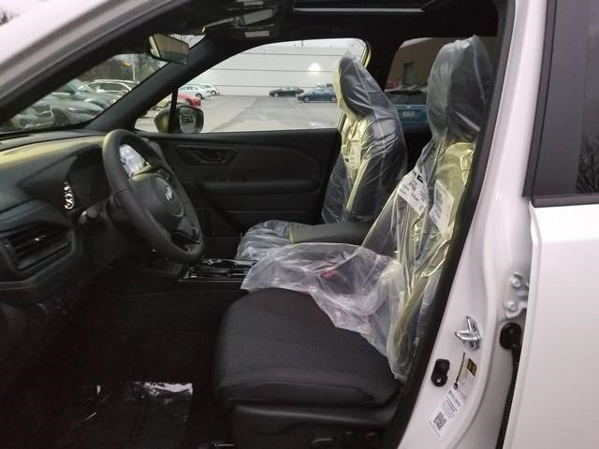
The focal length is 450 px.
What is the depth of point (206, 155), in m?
2.134
